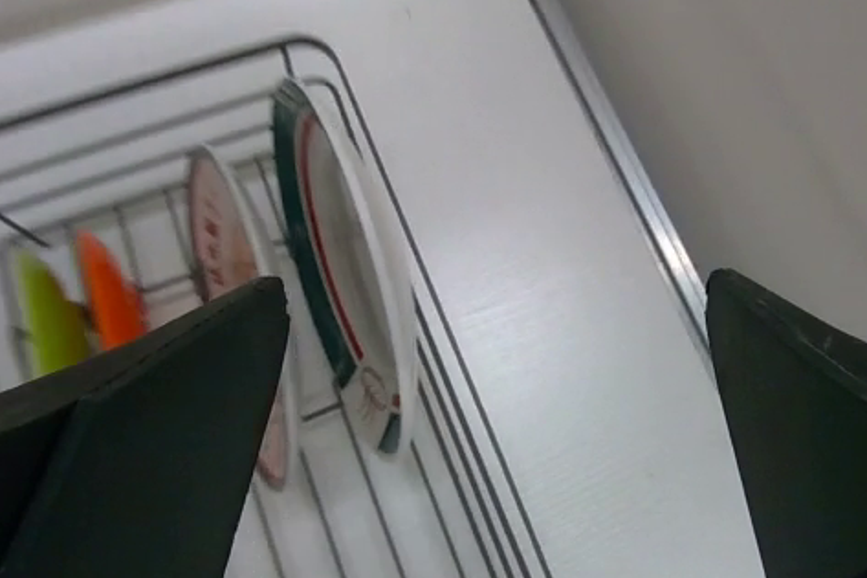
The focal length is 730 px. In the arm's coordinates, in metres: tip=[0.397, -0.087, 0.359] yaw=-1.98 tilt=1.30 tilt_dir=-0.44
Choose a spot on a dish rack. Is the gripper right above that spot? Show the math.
Dish rack: pixel (367, 542)
Spot straight below the gripper: (461, 445)
Offset right in the image ~ -0.053 m
Offset up in the image ~ -0.054 m
Image right, in the arm's axes = (cos(yaw), sin(yaw)) = (cos(-1.98), sin(-1.98)) = (-0.398, -0.917)
Image up, in the arm's axes = (-sin(yaw), cos(yaw)) = (0.917, -0.398)
Move = offset right * image right + offset up * image up = -0.053 * (-0.398, -0.917) + (-0.054) * (0.917, -0.398) = (-0.028, 0.070) m
Goal = tip + move = (0.397, -0.087) + (-0.028, 0.070) = (0.369, -0.017) m
Distance to move = sqrt((-0.028)**2 + 0.070**2) = 0.075 m
Lined up (within 0.02 m)? 0.075 >= 0.02, so no
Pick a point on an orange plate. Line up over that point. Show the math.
Orange plate: pixel (116, 303)
Spot straight below the gripper: (461, 445)
Offset right in the image ~ -0.159 m
Offset up in the image ~ 0.048 m
Image right, in the arm's axes = (cos(yaw), sin(yaw)) = (cos(-1.98), sin(-1.98)) = (-0.398, -0.917)
Image up, in the arm's axes = (-sin(yaw), cos(yaw)) = (0.917, -0.398)
Move = offset right * image right + offset up * image up = -0.159 * (-0.398, -0.917) + 0.048 * (0.917, -0.398) = (0.107, 0.127) m
Goal = tip + move = (0.397, -0.087) + (0.107, 0.127) = (0.504, 0.040) m
Distance to move = sqrt(0.107**2 + 0.127**2) = 0.166 m
Lined up to begin with (within 0.02 m)? 0.166 >= 0.02, so no
